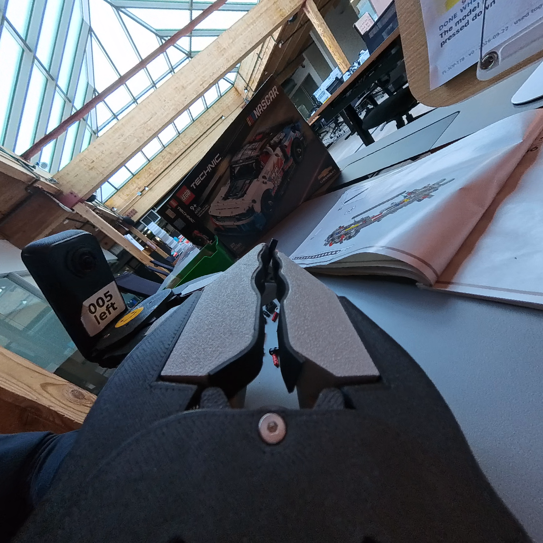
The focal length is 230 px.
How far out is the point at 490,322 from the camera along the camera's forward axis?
129mm

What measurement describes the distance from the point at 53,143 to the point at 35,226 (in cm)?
178.0

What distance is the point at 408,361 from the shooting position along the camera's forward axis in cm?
6.9

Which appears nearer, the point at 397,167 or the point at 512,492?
the point at 512,492

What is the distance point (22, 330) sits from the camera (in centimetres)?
317.0

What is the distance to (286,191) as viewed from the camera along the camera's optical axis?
62.3cm

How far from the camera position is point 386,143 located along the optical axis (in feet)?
1.59

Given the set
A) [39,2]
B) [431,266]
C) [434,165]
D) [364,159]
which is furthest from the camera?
[39,2]

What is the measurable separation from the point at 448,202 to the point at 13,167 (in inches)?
197.26

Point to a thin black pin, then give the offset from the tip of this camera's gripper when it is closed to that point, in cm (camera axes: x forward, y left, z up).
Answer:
(272, 248), offset (-1.5, -0.1, 0.0)

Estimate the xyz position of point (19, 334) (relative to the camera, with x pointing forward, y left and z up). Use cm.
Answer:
(310.2, 342.9, -85.7)

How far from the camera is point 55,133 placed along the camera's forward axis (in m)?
4.03

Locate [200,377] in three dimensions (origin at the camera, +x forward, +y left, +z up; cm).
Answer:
(6.4, 2.0, -3.0)

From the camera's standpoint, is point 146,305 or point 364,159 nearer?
point 146,305

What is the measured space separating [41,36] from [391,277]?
21.862 ft

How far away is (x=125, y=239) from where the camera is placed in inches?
188.85

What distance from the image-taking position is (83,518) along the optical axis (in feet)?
0.12

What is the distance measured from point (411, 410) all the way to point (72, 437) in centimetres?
40.4
